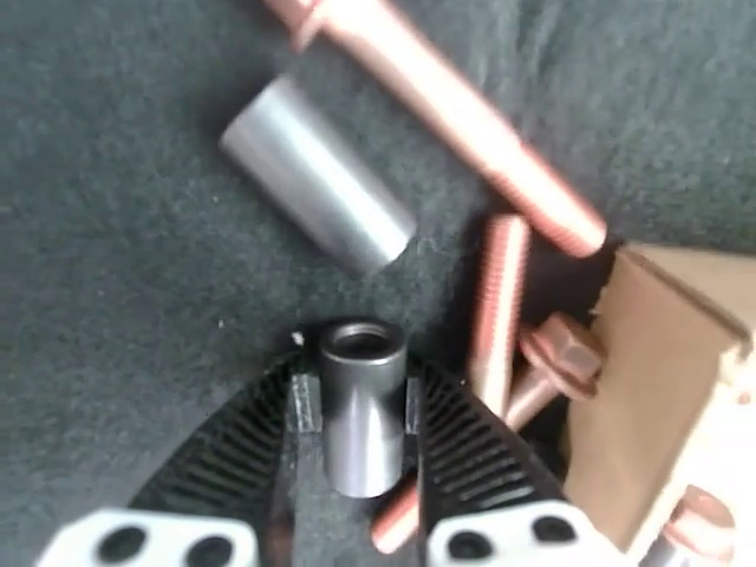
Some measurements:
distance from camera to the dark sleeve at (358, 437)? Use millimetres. 117 mm
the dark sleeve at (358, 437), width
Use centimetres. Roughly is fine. 2 cm
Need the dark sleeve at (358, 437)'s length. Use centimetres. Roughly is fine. 4 cm
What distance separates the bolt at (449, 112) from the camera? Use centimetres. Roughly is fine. 11 cm
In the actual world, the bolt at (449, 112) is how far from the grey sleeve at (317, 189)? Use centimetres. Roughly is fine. 3 cm
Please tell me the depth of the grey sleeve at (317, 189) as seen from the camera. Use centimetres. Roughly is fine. 10 cm
